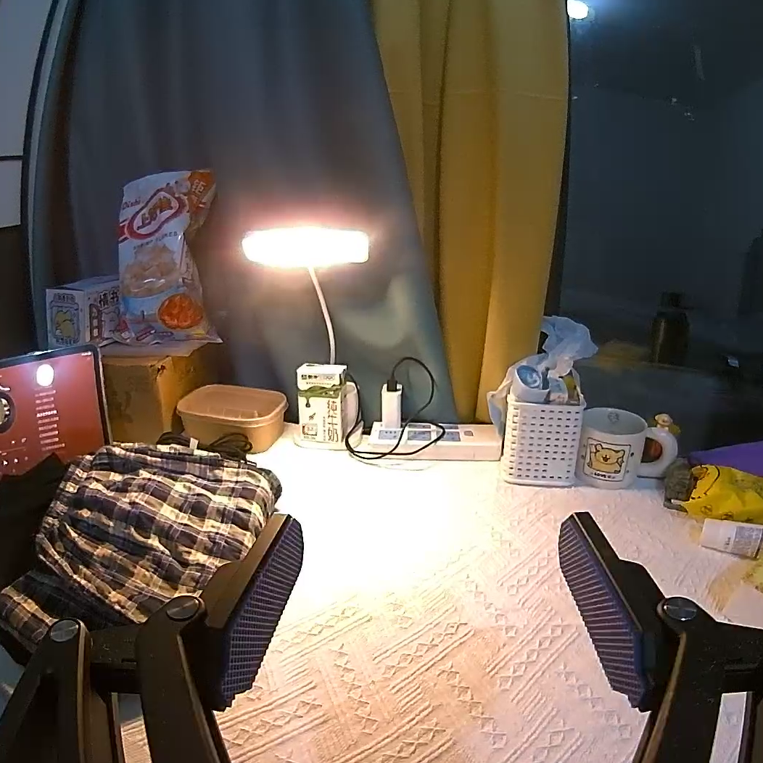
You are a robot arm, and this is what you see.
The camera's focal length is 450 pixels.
To place the white basket near (543, 433) at the yellow packet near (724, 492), which direction across the image would it travel, left or right? Format: JSON
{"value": "right"}
Is the 200 mm finger gap wide enough to fit the white basket near (543, 433)? Format: JSON
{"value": true}
Which side of the image should the white mug move toward to become horizontally centred? Format: JSON
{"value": "left"}
